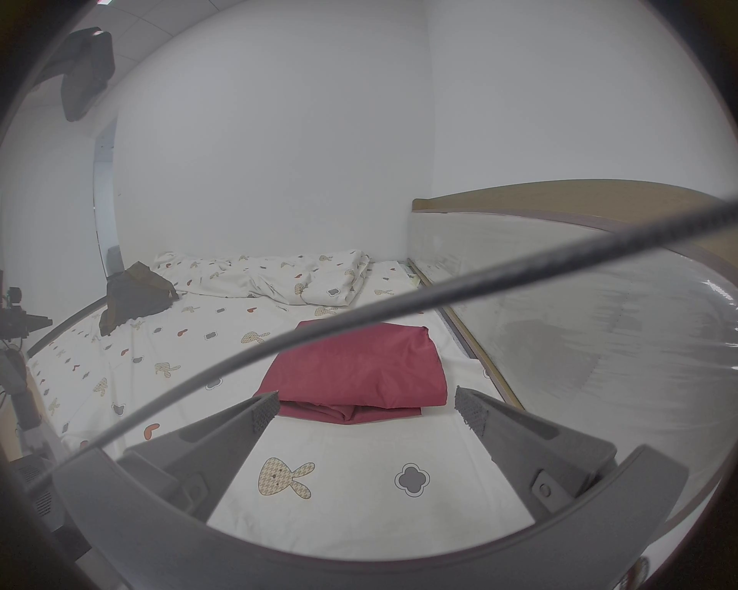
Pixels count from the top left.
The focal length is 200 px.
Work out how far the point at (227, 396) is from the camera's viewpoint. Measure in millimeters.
About 330 mm.
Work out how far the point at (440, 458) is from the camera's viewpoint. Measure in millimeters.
About 239 mm.
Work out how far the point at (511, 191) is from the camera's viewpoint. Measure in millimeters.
About 425 mm.
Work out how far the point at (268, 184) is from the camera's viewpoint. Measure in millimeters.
About 1126 mm.
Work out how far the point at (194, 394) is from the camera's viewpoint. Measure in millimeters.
About 314 mm.
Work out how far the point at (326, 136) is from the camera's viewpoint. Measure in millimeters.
About 1032 mm.
